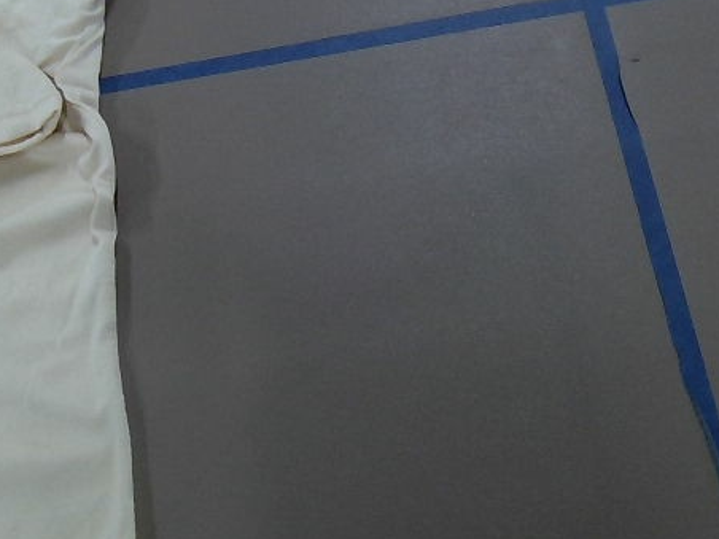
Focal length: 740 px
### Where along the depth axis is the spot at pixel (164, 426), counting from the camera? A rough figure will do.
0.32 meters.

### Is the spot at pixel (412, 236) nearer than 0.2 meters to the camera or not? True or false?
False.

